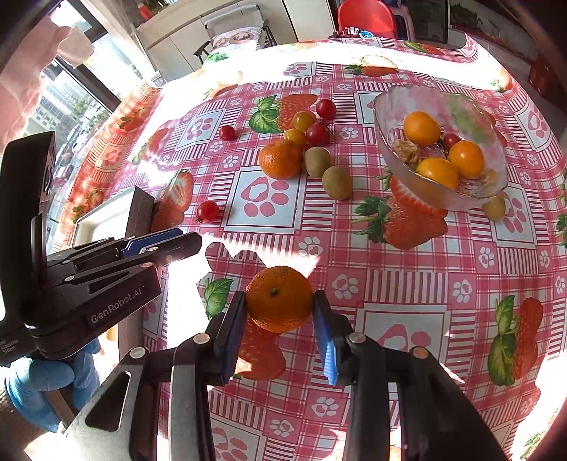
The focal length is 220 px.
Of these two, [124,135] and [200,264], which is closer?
[200,264]

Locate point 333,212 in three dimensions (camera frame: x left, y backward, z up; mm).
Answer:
(-45, -173, 24)

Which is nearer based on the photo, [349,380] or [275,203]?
[349,380]

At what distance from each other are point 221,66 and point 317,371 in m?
0.540

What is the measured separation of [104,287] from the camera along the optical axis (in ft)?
0.278

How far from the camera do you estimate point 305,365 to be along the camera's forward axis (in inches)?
5.53

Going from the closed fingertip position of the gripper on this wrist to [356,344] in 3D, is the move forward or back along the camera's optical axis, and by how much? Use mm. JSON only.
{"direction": "back", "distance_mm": 56}

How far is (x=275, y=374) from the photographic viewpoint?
14.4 cm

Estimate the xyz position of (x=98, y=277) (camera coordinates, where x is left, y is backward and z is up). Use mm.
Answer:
(101, -91, -20)

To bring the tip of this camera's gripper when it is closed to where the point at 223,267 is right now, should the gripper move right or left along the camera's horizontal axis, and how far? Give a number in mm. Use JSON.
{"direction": "left", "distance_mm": 49}

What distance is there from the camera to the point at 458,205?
0.111m

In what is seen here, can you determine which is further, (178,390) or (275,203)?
(275,203)

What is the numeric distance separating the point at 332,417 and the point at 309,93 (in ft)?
1.116

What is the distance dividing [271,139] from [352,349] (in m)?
0.216

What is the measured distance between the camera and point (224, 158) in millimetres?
233

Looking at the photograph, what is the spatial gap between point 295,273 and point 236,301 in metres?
0.034

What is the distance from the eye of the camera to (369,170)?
17.4 centimetres

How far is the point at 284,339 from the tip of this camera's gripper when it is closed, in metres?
0.043

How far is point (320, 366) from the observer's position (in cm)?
13.7

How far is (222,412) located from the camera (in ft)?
0.469

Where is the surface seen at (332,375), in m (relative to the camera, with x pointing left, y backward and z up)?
(-0.021, -0.070, -0.051)

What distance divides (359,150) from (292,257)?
119 mm

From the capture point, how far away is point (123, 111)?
1.166 ft

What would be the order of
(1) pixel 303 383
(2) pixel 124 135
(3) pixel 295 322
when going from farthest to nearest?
(2) pixel 124 135, (1) pixel 303 383, (3) pixel 295 322

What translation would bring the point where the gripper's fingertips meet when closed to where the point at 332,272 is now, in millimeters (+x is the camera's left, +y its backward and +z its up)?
(-40, -28, 14)

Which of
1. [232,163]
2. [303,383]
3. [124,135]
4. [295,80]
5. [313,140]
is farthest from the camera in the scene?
[124,135]

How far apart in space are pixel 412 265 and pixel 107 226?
0.399 metres
